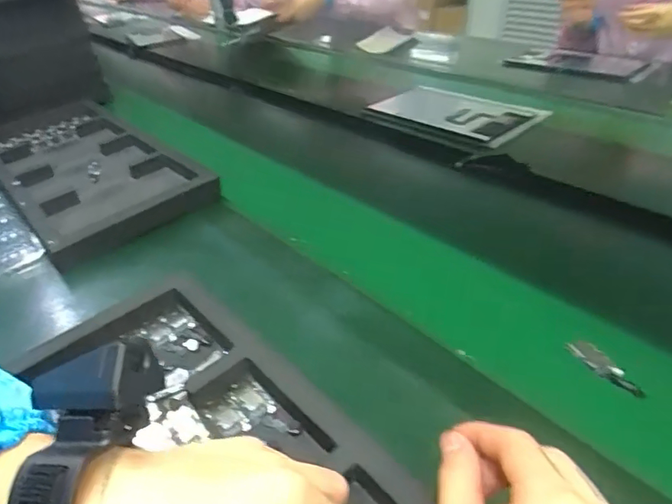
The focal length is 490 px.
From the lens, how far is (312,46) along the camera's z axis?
1.362 metres

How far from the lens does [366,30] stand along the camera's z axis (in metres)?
1.554

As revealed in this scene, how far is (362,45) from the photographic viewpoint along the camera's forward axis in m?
1.340

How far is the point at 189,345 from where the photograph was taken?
1.356 feet

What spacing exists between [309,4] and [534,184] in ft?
3.473

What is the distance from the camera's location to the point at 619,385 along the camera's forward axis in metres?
0.410

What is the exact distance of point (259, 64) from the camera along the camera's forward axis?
1365 millimetres

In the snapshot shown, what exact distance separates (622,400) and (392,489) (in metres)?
0.211

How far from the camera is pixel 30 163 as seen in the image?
0.722 m

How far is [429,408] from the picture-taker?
37.5cm

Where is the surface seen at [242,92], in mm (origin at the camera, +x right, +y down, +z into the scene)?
(-213, -356, 1051)

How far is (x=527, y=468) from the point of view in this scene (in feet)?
0.744

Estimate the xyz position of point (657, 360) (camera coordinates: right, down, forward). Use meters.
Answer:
(0.248, 0.083, 0.423)

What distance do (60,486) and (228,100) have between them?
98.9 cm

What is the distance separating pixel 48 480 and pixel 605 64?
1.315 m

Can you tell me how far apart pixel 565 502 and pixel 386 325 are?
0.245 m

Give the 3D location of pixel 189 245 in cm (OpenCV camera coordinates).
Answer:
(-16.8, -0.8, 53.2)

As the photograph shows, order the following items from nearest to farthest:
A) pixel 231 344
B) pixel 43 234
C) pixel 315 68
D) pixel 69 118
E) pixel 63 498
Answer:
1. pixel 63 498
2. pixel 231 344
3. pixel 43 234
4. pixel 69 118
5. pixel 315 68

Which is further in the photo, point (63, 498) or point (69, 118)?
point (69, 118)

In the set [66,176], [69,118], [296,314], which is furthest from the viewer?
[69,118]

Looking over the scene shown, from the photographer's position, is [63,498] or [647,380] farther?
[647,380]

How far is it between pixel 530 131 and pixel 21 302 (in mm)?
768

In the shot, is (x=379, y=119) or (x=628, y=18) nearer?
(x=379, y=119)
